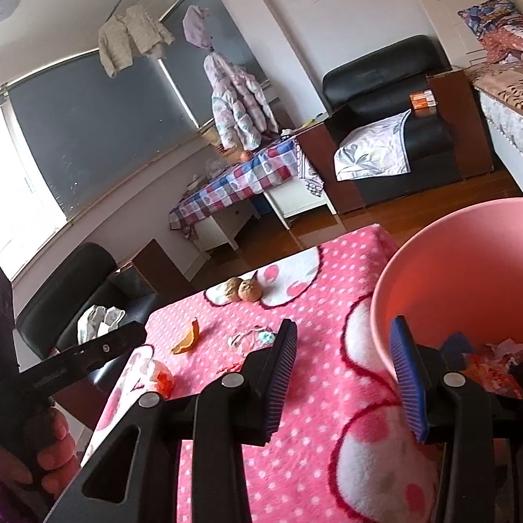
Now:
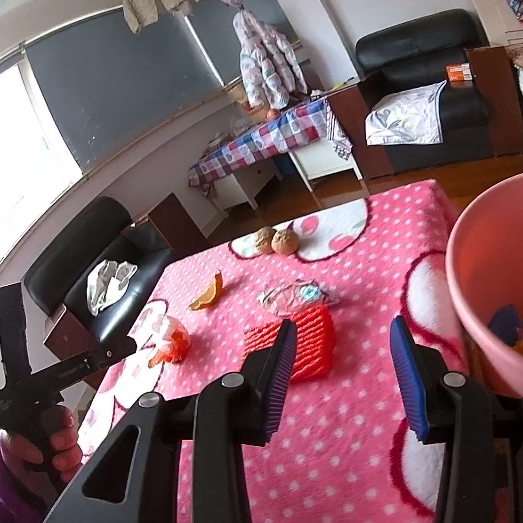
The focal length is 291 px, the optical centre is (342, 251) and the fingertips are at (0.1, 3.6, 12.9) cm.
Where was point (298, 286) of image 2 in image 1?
[256, 331]
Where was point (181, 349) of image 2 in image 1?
[166, 389]
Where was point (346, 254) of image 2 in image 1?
[300, 300]
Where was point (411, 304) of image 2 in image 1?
[348, 343]
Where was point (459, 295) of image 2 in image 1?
[377, 335]
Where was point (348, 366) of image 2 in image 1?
[298, 397]
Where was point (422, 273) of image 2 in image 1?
[358, 315]
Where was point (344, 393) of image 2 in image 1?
[295, 420]
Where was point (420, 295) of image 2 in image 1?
[355, 335]
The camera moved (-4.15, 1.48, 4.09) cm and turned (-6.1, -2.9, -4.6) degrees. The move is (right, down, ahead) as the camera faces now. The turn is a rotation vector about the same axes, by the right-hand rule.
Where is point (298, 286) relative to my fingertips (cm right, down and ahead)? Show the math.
Match in image 1: (256, 331)
Lens distortion: too large to triangulate
Depth: about 26.3 cm
Right of the camera = (x - centre x) * depth / focal length = (298 - 342) * 26.3 / 291 = -4.0 cm
Down from the camera = (y - centre y) * depth / focal length = (286 - 251) * 26.3 / 291 = 3.2 cm
From the fingertips = (right, down, depth) - fingertips = (-4.0, 3.2, 26.3) - (0.1, 3.6, 12.9) = (-4.1, -0.4, 13.4) cm
Between the fingers? no
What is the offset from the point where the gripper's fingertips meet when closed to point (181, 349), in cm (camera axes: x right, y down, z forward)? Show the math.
Match in image 1: (166, 389)
Lens distortion: too large to triangulate
Depth: about 29.5 cm
Right of the camera: about -19.4 cm
Down from the camera: about 11.8 cm
From the fingertips = (right, down, depth) - fingertips = (-19.4, 11.8, 29.5) - (0.1, 3.6, 12.9) = (-19.5, 8.2, 16.6) cm
Between the fingers? no
